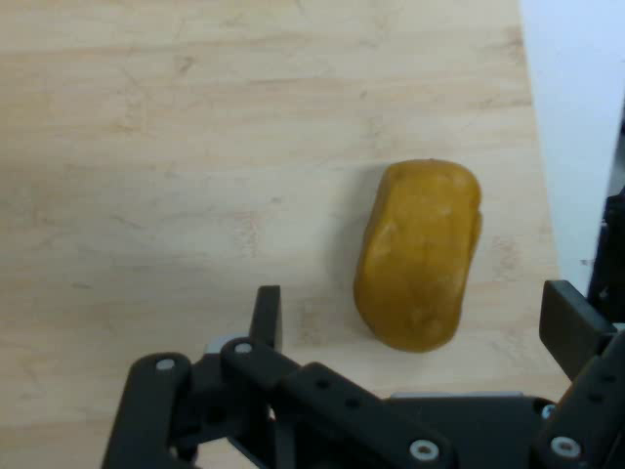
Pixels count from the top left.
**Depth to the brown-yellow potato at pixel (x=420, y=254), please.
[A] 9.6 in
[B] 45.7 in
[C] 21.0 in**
[A] 9.6 in

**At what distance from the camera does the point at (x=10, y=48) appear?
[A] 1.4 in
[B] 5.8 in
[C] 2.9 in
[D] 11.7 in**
[D] 11.7 in

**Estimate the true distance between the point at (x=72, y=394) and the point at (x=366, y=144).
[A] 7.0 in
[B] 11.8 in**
[A] 7.0 in

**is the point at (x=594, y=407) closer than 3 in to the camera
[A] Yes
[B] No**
[B] No

